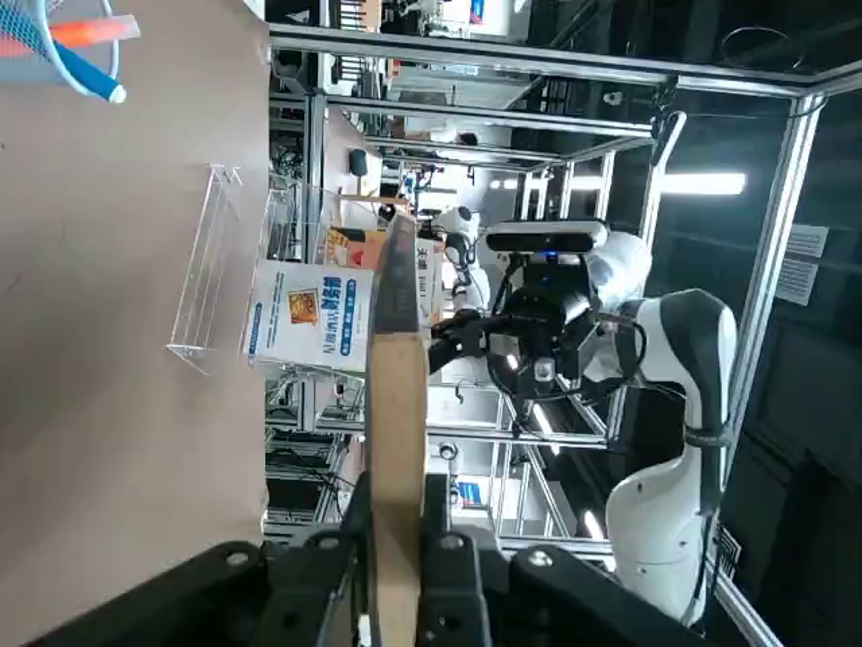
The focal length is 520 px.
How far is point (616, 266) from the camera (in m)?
0.522
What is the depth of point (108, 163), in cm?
57.0
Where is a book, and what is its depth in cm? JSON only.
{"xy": [396, 405], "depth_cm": 11.7}
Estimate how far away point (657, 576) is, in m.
0.555
